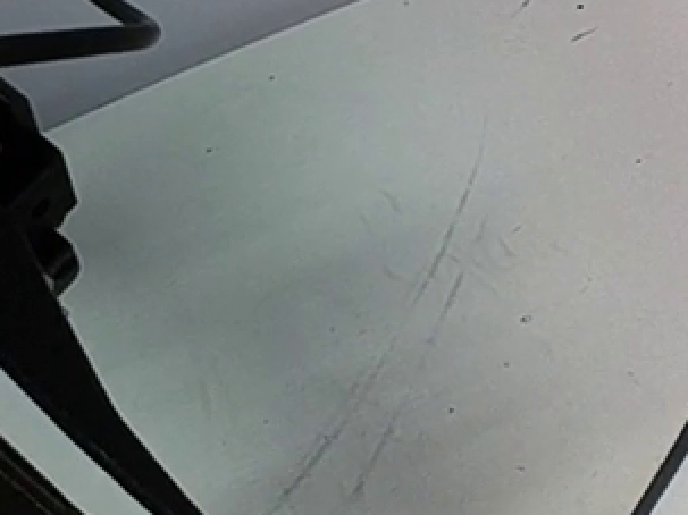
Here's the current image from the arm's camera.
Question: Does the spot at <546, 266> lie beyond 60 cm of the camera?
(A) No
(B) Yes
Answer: (A)

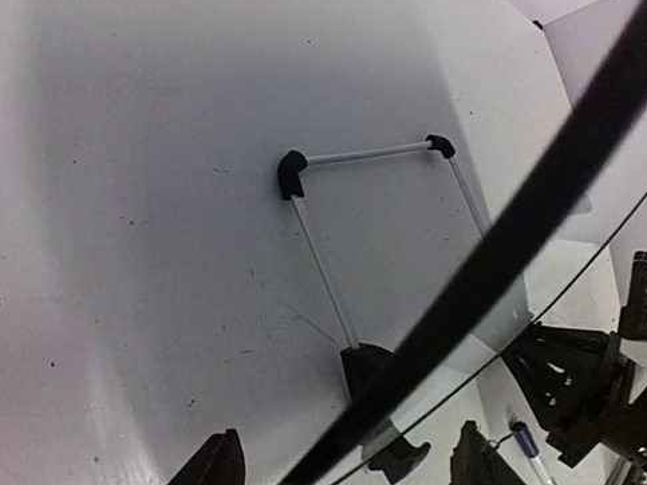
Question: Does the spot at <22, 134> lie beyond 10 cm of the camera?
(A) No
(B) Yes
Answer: (B)

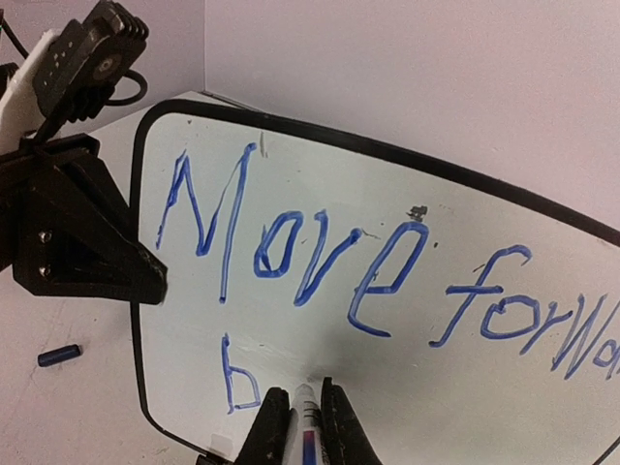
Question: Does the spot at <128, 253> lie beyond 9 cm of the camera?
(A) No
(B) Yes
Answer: (B)

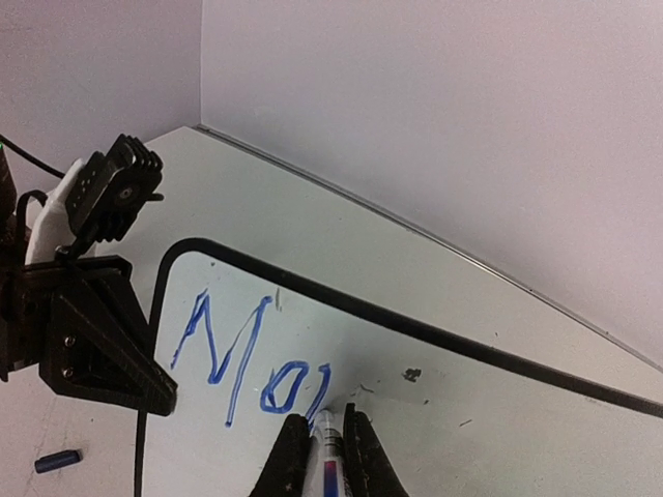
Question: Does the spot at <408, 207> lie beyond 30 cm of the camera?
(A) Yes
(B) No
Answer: (A)

